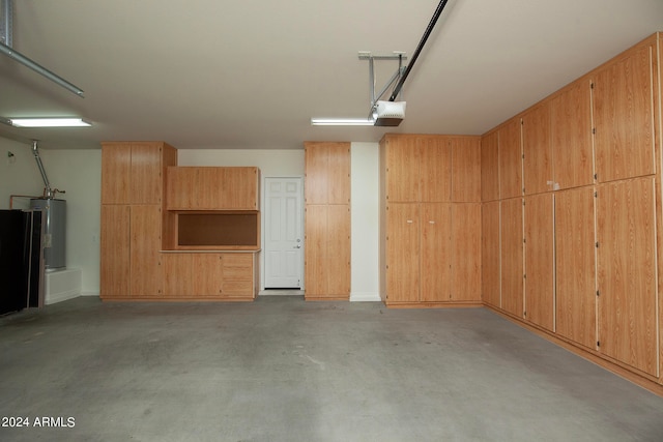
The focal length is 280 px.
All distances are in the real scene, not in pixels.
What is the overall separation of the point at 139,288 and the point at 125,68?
4.18 meters

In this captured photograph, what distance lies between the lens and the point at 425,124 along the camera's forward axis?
474 cm

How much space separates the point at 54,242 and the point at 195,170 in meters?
3.17

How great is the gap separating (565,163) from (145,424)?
16.1 ft

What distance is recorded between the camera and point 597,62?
2.91 m

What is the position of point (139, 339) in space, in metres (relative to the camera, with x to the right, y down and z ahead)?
(-2.50, 1.54, 3.71)

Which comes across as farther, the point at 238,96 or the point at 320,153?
the point at 320,153

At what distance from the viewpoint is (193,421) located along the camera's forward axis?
2139mm

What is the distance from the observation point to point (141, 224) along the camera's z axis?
561 cm

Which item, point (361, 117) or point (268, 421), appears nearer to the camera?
point (268, 421)

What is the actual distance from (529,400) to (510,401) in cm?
18

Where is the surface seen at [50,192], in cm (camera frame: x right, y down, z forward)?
(-581, -60, 588)

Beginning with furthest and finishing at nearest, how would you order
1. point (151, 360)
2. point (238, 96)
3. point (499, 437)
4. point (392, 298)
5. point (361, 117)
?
point (392, 298) → point (361, 117) → point (238, 96) → point (151, 360) → point (499, 437)

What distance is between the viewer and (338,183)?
5.65m

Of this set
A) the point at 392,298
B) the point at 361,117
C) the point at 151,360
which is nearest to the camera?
the point at 151,360

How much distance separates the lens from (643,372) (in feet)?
8.40

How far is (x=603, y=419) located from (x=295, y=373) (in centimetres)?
252

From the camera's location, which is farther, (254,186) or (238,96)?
(254,186)

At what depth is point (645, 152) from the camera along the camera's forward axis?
254cm

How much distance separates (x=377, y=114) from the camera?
278 centimetres

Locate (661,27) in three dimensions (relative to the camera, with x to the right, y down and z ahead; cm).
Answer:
(279, -164, 241)

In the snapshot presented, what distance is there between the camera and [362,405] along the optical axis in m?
2.33

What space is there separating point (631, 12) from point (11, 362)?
262 inches
